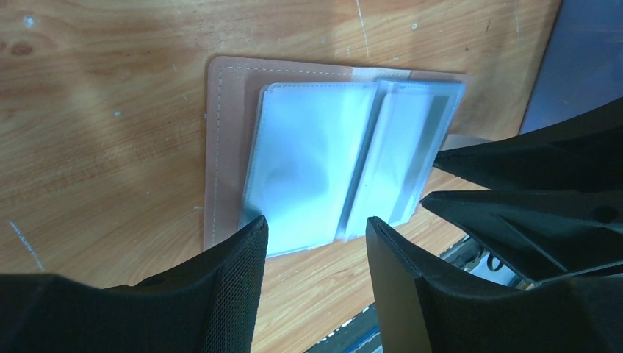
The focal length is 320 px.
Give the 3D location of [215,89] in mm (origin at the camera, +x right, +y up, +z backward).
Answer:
(-35, 31, -109)

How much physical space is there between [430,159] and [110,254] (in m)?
0.176

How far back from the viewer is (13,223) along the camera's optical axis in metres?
0.095

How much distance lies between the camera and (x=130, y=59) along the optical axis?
90 mm

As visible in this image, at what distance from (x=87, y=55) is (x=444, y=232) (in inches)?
12.50

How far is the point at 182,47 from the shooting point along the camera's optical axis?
9.7 cm

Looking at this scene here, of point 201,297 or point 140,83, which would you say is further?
point 140,83

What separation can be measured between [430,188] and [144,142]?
8.06 inches

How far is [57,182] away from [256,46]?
7.6cm

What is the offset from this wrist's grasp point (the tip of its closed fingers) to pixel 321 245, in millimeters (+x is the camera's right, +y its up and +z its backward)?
(3, -21, -42)

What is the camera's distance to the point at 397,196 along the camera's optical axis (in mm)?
201

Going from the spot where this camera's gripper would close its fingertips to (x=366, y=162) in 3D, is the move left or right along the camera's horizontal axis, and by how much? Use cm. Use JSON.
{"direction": "right", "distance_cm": 2.7}

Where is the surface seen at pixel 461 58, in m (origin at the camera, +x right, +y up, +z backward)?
(0.083, 0.070, -0.183)

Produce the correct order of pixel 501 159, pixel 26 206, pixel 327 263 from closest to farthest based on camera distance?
1. pixel 26 206
2. pixel 501 159
3. pixel 327 263

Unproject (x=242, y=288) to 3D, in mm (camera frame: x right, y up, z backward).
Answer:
(-24, -35, -101)

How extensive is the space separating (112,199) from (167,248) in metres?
0.034

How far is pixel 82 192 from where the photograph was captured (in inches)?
4.00

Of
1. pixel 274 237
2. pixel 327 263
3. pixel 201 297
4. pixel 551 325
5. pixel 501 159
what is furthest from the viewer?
pixel 327 263

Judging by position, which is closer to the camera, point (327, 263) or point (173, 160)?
point (173, 160)

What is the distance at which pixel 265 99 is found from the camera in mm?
120

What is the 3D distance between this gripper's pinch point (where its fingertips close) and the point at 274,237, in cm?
2.7

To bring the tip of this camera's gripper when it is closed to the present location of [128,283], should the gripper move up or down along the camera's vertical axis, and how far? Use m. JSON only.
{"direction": "down", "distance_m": 0.025}

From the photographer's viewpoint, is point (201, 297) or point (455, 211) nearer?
point (201, 297)

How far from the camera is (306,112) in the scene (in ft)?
0.438

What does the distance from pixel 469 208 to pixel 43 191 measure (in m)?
0.186

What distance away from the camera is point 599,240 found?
154 millimetres

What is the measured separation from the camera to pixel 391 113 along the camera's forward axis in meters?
0.161
